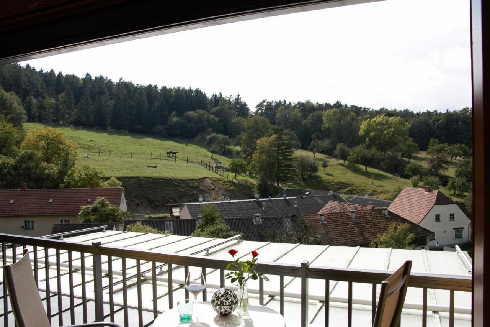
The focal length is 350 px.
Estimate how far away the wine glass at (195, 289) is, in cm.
146.1
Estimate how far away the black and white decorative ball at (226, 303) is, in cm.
136.1
